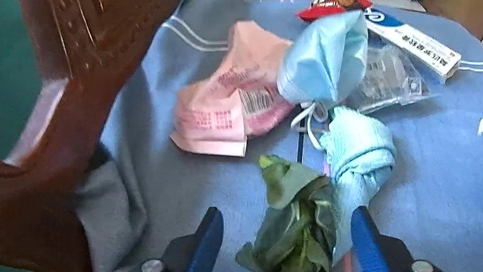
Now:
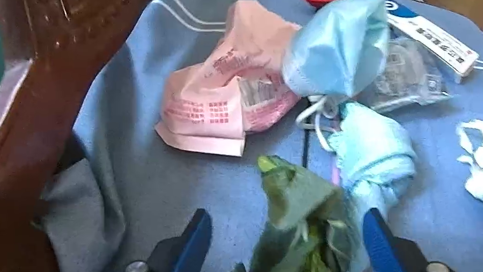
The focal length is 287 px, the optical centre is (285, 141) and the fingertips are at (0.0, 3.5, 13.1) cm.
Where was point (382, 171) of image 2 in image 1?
[363, 162]
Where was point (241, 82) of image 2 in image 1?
[242, 94]
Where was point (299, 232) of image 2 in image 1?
[293, 214]
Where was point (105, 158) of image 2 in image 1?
[128, 161]
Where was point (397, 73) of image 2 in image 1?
[380, 79]
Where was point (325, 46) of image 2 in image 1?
[310, 60]
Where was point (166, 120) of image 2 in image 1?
[179, 128]
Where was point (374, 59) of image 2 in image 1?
[355, 68]
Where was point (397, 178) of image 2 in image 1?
[378, 168]
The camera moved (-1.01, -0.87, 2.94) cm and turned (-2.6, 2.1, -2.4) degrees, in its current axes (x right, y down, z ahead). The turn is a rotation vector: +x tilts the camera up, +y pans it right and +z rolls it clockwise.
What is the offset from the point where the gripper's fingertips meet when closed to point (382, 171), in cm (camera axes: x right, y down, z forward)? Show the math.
Match in image 1: (363, 162)
Lens distortion: small
Without the rotation = (363, 162) rotated by (2.6, -2.1, 2.4) degrees = (351, 152)
Shift in x = 351 − 382 = -31 px
Pixels from centre = 351 − 285 = 66 px
Depth = (focal length × move right − pixels from centre × move ahead) ÷ shift = (287 × (-1.01) − 66 × 2.94) ÷ (-31) = (-289.87 − 194.04) ÷ (-31) = -483.91 ÷ (-31) = 15.6 cm
Right of the camera ≈ 5.5 cm
Down from the camera ≈ 1.7 cm
Offset = (right, down, depth) − fingertips = (5.5, 1.7, 15.6) − (0.0, 3.5, 13.1) = (5.5, -1.8, 2.5) cm
Would closing now pinch that exact spot? no
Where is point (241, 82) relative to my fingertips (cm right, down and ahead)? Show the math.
Match in image 1: (242, 94)
Lens distortion: small
Without the rotation = (242, 94) rotated by (2.6, -2.1, 2.4) degrees = (233, 78)
Shift in x = 233 − 241 = -8 px, too small to triangulate
Depth by eye ≈ 17.1 cm
Right of the camera = (x − centre x) × depth ÷ focal length = (241 − 285) × 17.1 ÷ 287 = -2.6 cm
Down from the camera = (y − centre y) × depth ÷ focal length = (82 − 141) × 17.1 ÷ 287 = -3.5 cm
Offset = (right, down, depth) − fingertips = (-2.6, -3.5, 17.1) − (0.0, 3.5, 13.1) = (-2.6, -7.0, 4.0) cm
Would closing now pinch that exact spot? no
